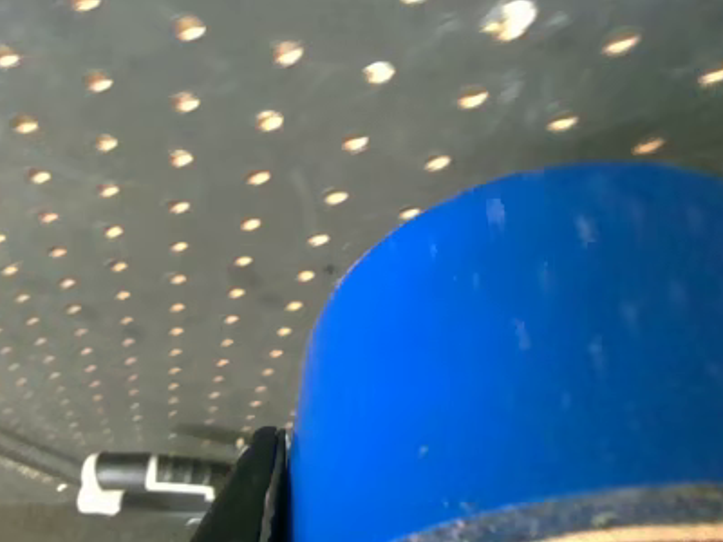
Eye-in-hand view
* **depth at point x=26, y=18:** 11.1 centimeters.
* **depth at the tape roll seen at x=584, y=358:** 6.2 centimeters.
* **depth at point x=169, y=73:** 12.0 centimeters.
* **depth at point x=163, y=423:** 30.8 centimeters.
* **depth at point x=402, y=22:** 10.7 centimeters.
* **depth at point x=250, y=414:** 28.3 centimeters.
